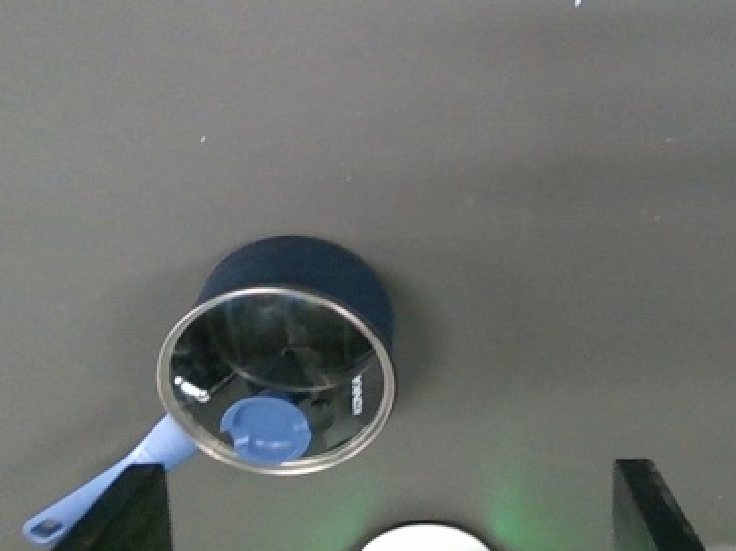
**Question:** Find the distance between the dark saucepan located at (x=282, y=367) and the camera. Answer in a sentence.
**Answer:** Relative to the camera, the dark saucepan located at (x=282, y=367) sits at a depth of 57 centimeters.

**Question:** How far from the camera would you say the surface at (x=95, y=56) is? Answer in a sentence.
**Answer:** The range from the camera to the surface at (x=95, y=56) is 54 centimeters.

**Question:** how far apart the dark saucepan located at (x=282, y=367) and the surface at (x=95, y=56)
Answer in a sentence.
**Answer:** Measured point to point, the dark saucepan located at (x=282, y=367) and the surface at (x=95, y=56) are 26 centimeters apart.

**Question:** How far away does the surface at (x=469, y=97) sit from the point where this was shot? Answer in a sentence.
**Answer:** Looking through the camera, the surface at (x=469, y=97) is about 54 centimeters away.

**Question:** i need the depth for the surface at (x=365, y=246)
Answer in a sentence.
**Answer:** The surface at (x=365, y=246) lies at roughly 61 centimeters from the camera.

